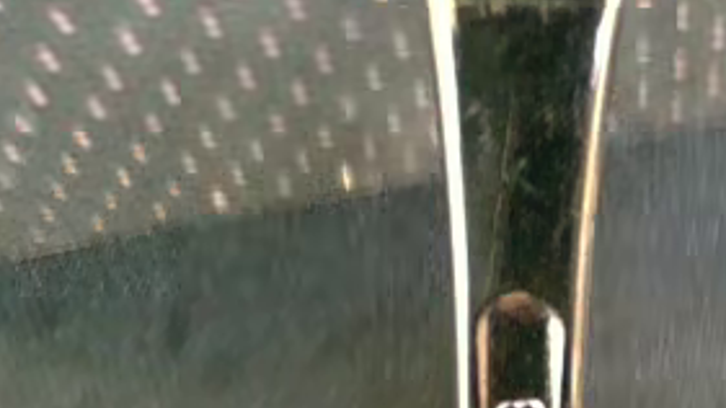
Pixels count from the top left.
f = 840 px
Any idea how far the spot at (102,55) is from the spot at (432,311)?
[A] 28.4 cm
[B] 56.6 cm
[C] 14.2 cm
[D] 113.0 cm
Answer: [C]
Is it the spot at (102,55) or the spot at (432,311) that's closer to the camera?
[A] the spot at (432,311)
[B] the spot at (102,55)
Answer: [B]
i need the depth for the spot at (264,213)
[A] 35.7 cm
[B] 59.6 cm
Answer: [A]
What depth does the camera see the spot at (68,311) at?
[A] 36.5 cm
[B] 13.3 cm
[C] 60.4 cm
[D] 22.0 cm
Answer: [A]
